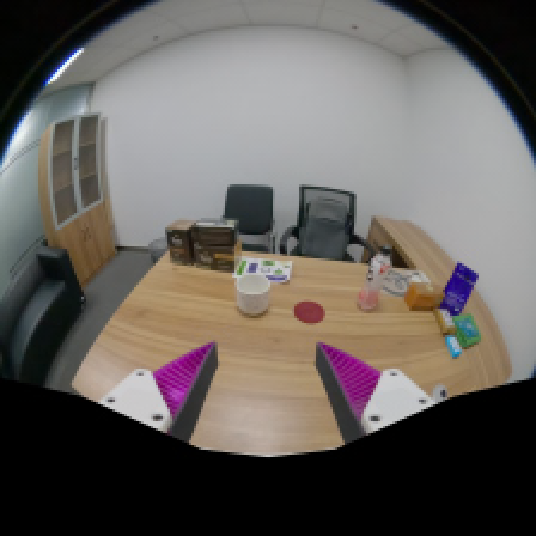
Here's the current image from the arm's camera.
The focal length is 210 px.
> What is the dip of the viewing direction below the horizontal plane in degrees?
about 34 degrees
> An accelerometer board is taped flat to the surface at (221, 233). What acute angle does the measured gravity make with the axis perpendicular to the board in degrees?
about 86 degrees
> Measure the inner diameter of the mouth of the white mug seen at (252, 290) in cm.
about 8.3 centimetres
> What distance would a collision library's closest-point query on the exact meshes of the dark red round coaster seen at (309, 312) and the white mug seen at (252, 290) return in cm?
about 8.4 centimetres
